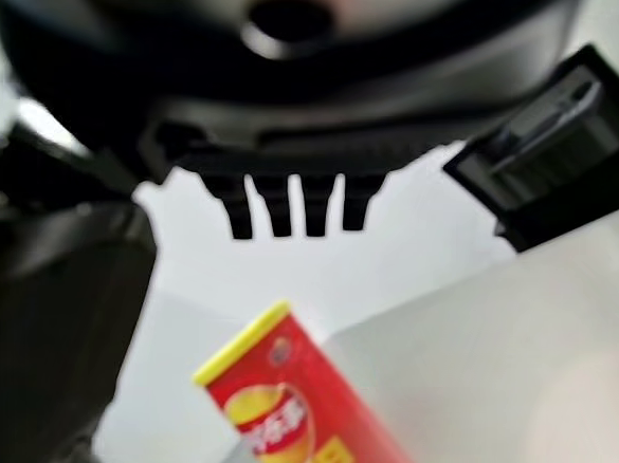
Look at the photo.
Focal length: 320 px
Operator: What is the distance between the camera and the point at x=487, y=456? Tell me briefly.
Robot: In this image, the depth of the point at x=487, y=456 is roughly 24.4 cm.
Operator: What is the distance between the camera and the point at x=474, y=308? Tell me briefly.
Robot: In this image, the depth of the point at x=474, y=308 is roughly 47.6 cm.
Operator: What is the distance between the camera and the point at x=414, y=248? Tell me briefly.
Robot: In this image, the depth of the point at x=414, y=248 is roughly 105.5 cm.
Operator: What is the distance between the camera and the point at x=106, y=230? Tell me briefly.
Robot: In this image, the depth of the point at x=106, y=230 is roughly 5.9 cm.
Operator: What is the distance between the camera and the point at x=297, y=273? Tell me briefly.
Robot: In this image, the depth of the point at x=297, y=273 is roughly 88.0 cm.
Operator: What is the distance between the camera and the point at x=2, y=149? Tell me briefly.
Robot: In this image, the depth of the point at x=2, y=149 is roughly 5.9 cm.
